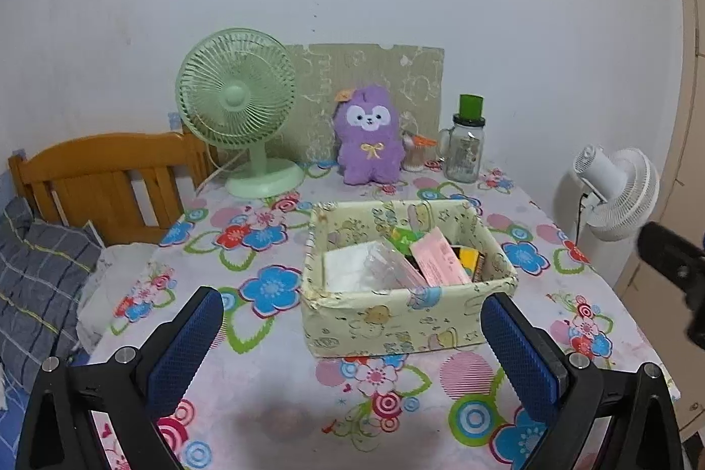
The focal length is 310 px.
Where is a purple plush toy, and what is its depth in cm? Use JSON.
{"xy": [369, 139], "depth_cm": 61.8}
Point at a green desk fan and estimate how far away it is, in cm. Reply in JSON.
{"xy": [241, 111], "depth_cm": 47.3}
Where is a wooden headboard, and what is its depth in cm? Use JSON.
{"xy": [104, 180], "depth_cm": 70.7}
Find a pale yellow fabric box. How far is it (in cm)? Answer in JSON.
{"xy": [408, 317], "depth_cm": 25.1}
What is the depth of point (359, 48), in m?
0.641
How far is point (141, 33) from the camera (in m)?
0.562
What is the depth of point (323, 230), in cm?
36.7
